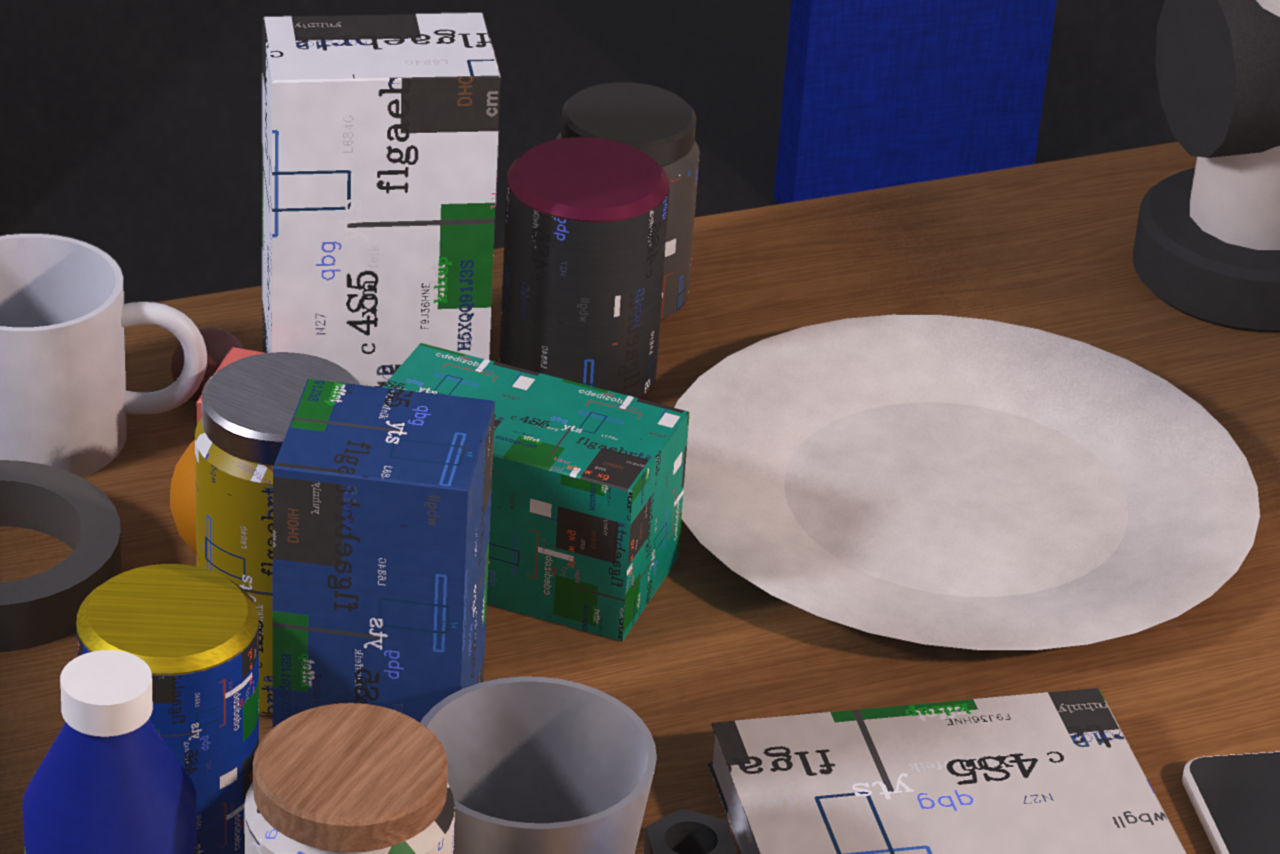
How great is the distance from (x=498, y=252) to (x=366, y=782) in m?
0.619

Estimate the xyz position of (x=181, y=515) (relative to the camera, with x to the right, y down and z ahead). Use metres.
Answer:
(-0.194, 0.037, 1.503)

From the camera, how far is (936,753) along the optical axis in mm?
1416

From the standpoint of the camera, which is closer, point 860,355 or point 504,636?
point 504,636

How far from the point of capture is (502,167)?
3.332m

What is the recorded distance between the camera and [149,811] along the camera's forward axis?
1188 millimetres

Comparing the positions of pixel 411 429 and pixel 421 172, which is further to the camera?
pixel 421 172

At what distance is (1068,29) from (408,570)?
2454 mm

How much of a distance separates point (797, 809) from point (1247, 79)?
48.2 centimetres

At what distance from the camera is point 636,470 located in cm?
147.2

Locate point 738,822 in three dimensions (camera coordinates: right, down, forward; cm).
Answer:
(3.9, 15.5, 139.7)

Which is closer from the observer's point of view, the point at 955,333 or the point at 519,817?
the point at 519,817

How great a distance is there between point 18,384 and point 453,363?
19.0 centimetres

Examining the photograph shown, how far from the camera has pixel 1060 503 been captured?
160.2 cm

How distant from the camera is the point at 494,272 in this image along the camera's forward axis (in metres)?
1.751

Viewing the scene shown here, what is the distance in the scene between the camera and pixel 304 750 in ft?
3.926

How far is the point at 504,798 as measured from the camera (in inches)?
52.17
